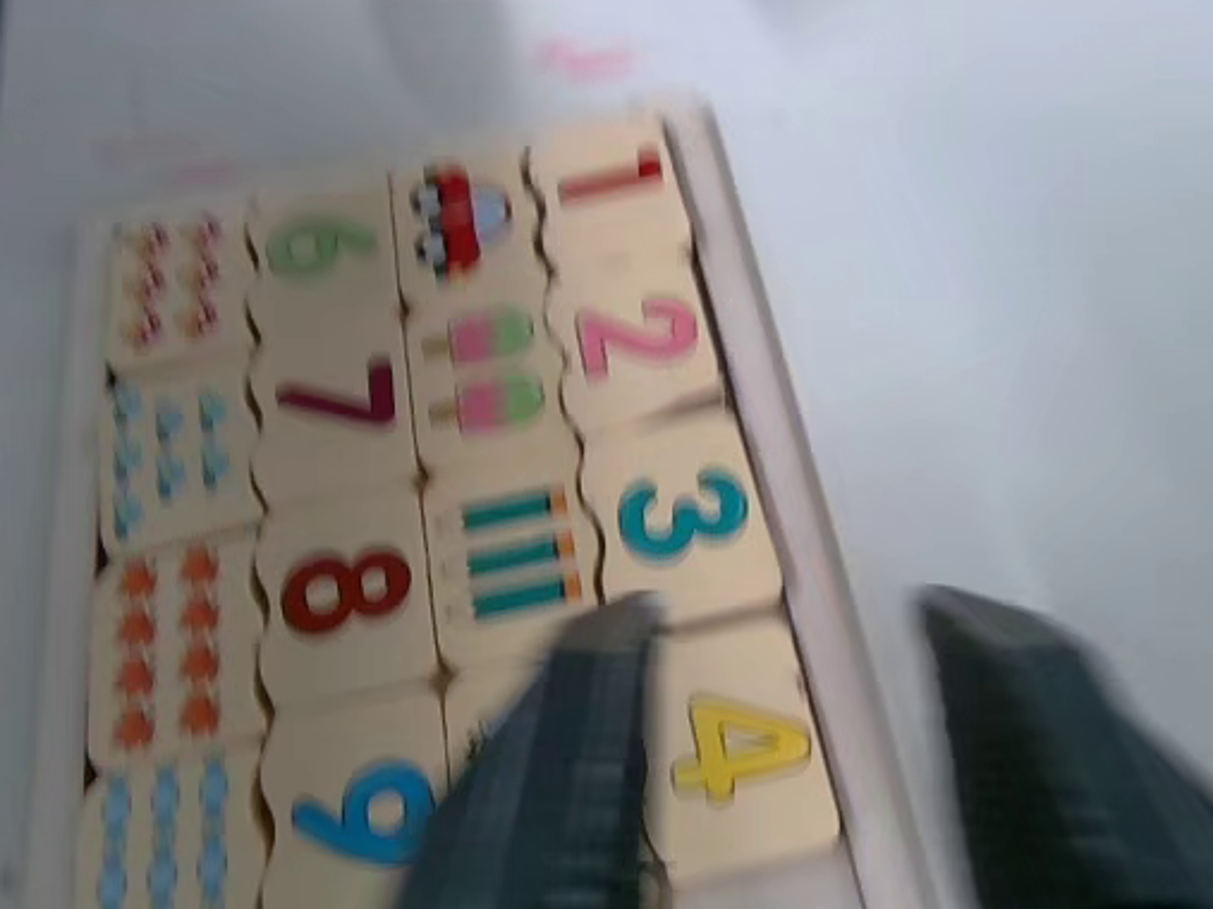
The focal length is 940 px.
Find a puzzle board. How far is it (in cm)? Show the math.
Location: (417, 410)
Edge pixels: (82, 701), (830, 552)
Apparent span = sqrt((830 - 82)^2 + (701 - 552)^2) = 763 px
True span ≈ 12.3 cm
Depth = focal length * true span / apparent span = 940 * 12.3 / 763 = 15.2 cm
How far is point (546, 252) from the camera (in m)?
0.177
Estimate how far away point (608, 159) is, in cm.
18.6
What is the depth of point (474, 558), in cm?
15.3
